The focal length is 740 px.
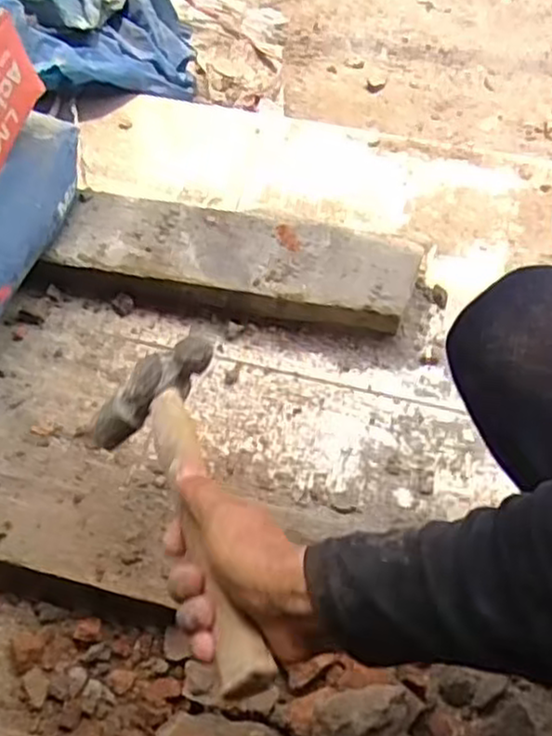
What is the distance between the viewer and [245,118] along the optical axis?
1.028 m

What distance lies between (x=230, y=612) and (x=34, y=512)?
32.2cm

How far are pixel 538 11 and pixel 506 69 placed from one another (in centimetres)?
20.6

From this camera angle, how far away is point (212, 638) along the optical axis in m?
0.466

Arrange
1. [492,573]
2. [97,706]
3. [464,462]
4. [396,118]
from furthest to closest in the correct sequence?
[396,118]
[464,462]
[97,706]
[492,573]

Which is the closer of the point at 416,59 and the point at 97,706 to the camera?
the point at 97,706

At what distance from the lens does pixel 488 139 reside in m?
1.211

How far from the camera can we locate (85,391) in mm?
843

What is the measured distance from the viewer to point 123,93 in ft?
3.406

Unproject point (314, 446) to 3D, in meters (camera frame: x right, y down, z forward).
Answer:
(0.041, 0.082, 0.808)

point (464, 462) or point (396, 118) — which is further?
point (396, 118)

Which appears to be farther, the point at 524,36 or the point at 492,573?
the point at 524,36

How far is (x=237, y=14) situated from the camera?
1.368 m

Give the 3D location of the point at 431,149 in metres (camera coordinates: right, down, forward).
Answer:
(0.214, -0.301, 0.998)

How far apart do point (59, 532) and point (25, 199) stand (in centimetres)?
34.8

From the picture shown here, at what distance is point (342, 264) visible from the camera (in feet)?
2.780

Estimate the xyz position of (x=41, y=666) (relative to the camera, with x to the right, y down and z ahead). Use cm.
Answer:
(-21.4, 27.0, 70.7)

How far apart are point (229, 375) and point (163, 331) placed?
10.1 cm

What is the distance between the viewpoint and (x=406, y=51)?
1.335 metres

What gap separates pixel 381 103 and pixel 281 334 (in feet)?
2.064

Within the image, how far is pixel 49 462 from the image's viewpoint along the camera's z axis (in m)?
0.740

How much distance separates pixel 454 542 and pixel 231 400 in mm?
459

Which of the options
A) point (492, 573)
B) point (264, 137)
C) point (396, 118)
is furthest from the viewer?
point (396, 118)
